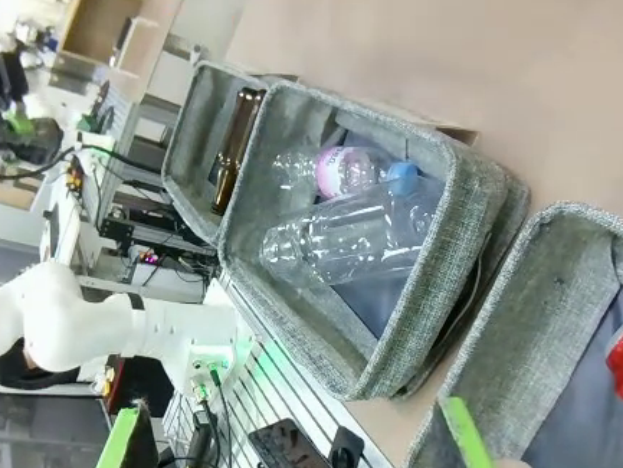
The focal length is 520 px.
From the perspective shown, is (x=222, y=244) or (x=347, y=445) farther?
(x=347, y=445)

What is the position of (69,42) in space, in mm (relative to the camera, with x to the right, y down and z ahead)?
(-1017, -843, 1977)

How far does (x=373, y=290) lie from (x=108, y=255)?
2296mm

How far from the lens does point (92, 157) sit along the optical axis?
2209 millimetres

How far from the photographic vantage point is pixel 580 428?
0.309 meters

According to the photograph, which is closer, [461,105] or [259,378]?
[461,105]

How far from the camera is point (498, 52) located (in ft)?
1.463

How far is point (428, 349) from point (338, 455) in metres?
0.370

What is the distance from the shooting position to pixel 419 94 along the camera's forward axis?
0.523 metres

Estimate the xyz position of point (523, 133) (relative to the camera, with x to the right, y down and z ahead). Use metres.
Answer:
(0.178, -0.087, 0.411)

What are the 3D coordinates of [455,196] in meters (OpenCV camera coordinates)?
(0.099, -0.027, 0.350)

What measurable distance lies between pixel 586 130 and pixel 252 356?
0.722 metres

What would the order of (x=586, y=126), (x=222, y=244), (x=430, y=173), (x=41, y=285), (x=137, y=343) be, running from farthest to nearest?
(x=137, y=343), (x=41, y=285), (x=222, y=244), (x=430, y=173), (x=586, y=126)

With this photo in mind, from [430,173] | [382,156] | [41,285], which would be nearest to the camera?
[430,173]

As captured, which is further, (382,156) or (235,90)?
(235,90)

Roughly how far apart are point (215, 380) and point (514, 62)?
2.479 ft

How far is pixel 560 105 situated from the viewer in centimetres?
38.4

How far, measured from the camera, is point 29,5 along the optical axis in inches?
123.27

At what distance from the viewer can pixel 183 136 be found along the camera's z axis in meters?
0.873

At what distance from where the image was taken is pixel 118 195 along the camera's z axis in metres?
2.335

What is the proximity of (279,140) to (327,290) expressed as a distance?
0.178 m

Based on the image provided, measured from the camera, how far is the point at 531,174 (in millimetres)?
397

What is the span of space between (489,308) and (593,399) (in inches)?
4.19
